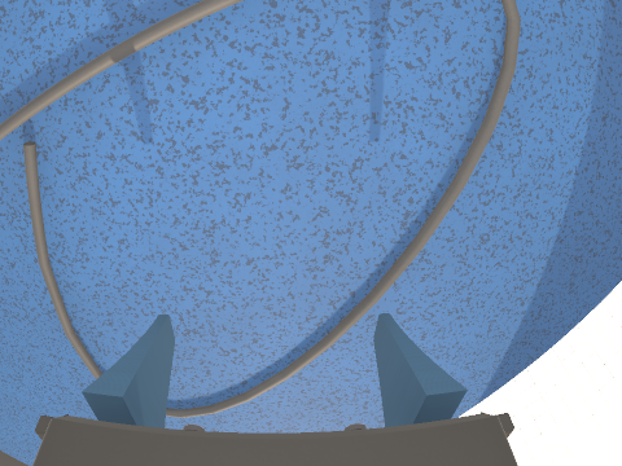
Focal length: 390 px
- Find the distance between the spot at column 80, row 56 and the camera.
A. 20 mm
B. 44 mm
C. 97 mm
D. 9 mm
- C. 97 mm
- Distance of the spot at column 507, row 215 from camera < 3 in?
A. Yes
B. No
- B. No
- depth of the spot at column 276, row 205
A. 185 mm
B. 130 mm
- B. 130 mm
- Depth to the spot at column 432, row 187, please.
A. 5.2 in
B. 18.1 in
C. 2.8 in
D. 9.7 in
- A. 5.2 in
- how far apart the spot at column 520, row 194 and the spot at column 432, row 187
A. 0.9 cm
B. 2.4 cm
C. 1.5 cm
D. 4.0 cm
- D. 4.0 cm
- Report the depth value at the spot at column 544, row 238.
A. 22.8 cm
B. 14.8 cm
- B. 14.8 cm
